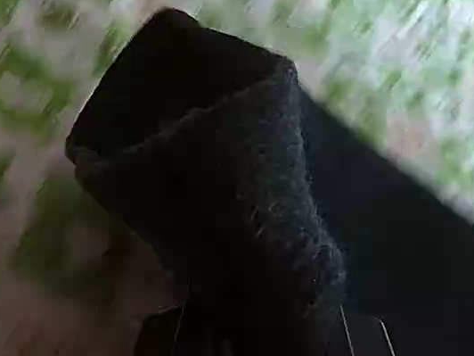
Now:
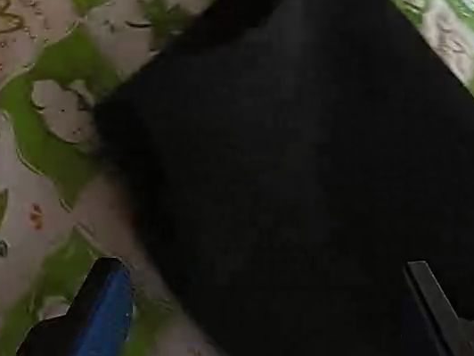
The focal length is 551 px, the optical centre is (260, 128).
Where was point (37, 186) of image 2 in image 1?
out of view
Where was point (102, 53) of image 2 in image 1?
out of view
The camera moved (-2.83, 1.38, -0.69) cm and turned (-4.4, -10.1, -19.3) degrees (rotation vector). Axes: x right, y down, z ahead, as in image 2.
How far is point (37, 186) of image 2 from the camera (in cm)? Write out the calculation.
Match in image 1: out of view, so can't triangulate
Depth ≈ 13.9 cm
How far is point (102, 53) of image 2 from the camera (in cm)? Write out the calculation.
Match in image 1: out of view, so can't triangulate
Depth ≈ 16.7 cm
